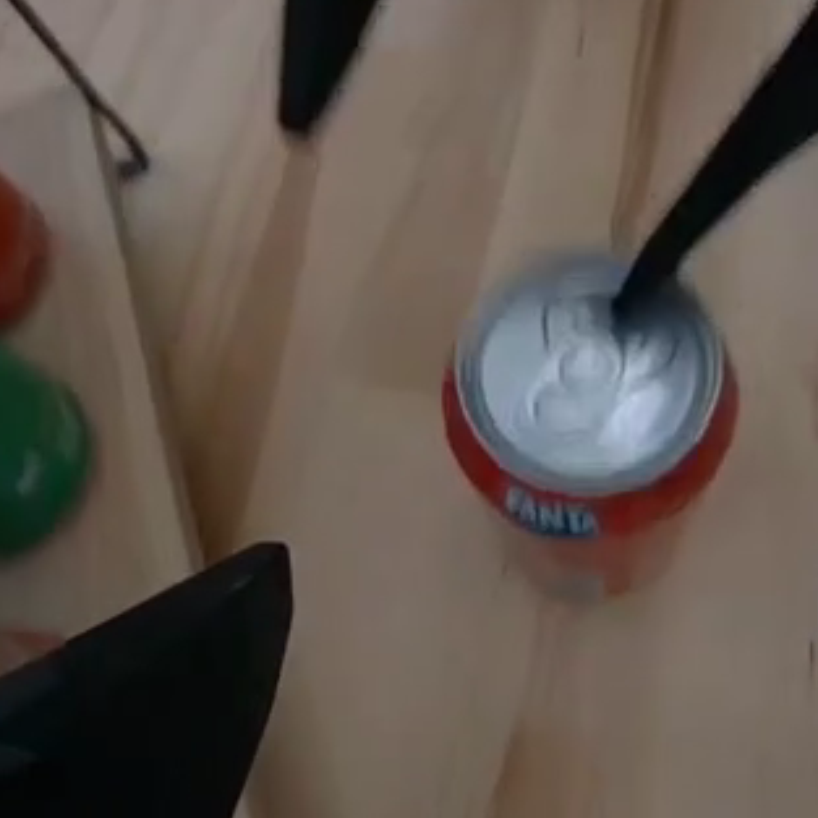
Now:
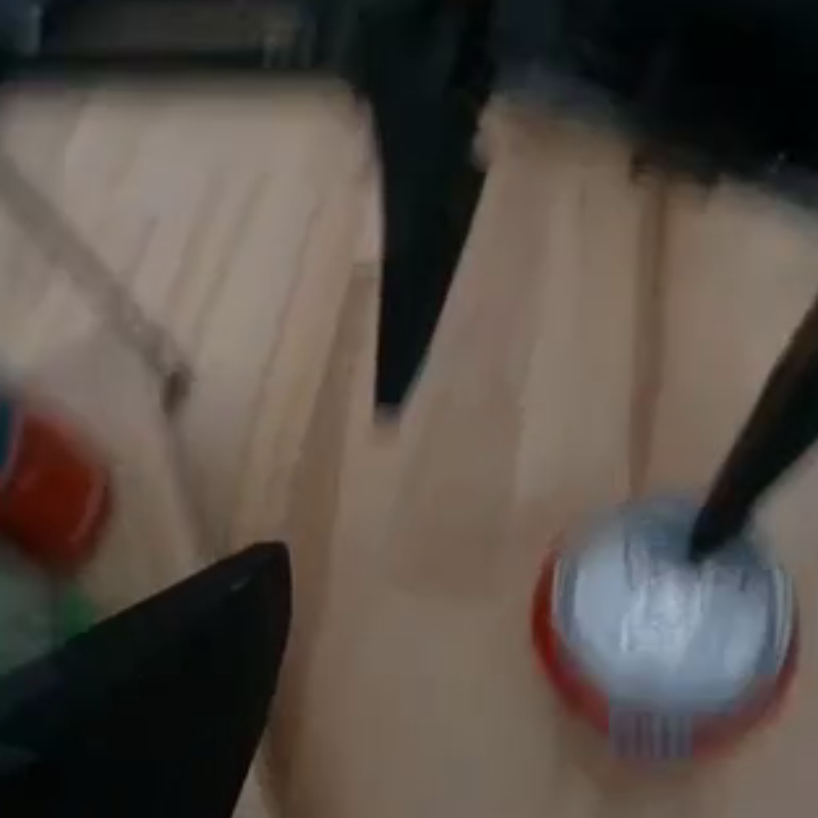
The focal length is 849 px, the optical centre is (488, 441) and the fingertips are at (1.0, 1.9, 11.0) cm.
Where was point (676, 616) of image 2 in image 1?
[594, 385]
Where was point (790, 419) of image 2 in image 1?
[738, 136]
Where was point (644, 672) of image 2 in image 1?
[555, 451]
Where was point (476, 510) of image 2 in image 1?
[441, 302]
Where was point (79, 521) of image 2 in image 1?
[5, 270]
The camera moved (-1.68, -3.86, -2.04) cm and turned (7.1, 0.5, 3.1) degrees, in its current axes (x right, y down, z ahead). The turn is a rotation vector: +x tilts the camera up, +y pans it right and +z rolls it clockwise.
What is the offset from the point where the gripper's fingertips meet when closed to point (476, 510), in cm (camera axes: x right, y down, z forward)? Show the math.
In image 1: (441, 302)
Lens distortion: small
With the camera's turn undone = (441, 302) rotated by (-7.1, -0.5, -3.1) degrees = (430, 411)
Shift in y = 411 − 510 = -99 px
Pixels from centre = 411 − 441 = -30 px
Depth = (focal length × move down − pixels from centre × move ahead) / shift = (849 × (-3.86) − (-30) × (-2.04)) / (-99) = (-3277.14 − 61.2) / (-99) = -3338.34 / (-99) = 33.7 cm
Right of the camera = (x − centre x) × depth / focal length = (476 − 488) × 33.7 / 849 = -0.5 cm
Down from the camera = (y − centre y) × depth / focal length = (510 − 441) × 33.7 / 849 = 2.7 cm
Offset = (right, down, depth) − fingertips = (-0.5, 2.7, 33.7) − (1.0, 1.9, 11.0) = (-1.5, 0.8, 22.7) cm
Would closing now pinch that exact spot? no
